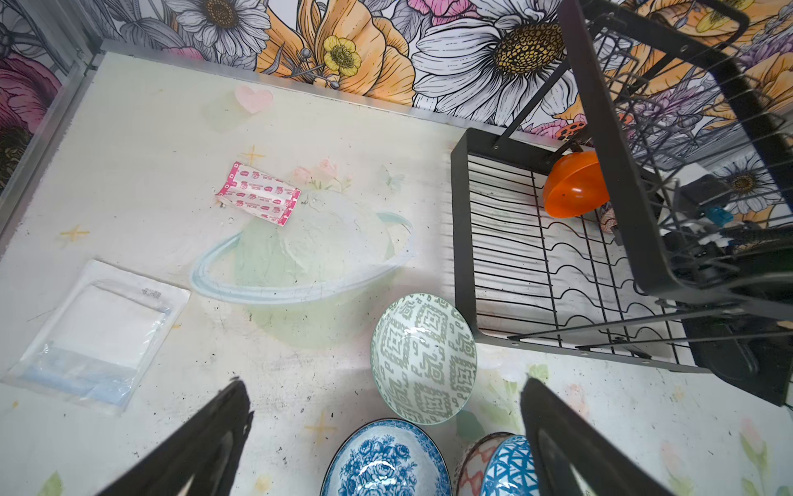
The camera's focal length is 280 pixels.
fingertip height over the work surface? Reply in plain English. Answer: The tool tip's height over the work surface is 24.0 centimetres.
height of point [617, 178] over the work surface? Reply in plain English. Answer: Point [617, 178] is 22.9 centimetres above the work surface.
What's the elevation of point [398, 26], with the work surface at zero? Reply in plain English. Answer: Measured up from the work surface, point [398, 26] is at 10.3 centimetres.
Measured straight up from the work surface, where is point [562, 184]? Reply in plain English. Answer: Relative to the work surface, the height of point [562, 184] is 7.0 centimetres.
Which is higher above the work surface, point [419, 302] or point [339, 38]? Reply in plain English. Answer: Of point [419, 302] and point [339, 38], point [339, 38] is higher.
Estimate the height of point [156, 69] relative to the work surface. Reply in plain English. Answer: Point [156, 69] is 0.0 centimetres above the work surface.
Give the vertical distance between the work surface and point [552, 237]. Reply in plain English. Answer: Relative to the work surface, the height of point [552, 237] is 1.6 centimetres.
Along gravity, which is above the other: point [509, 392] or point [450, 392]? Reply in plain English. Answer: Of point [509, 392] and point [450, 392], point [450, 392] is higher.
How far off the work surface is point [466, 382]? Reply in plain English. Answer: Measured up from the work surface, point [466, 382] is at 3.9 centimetres.
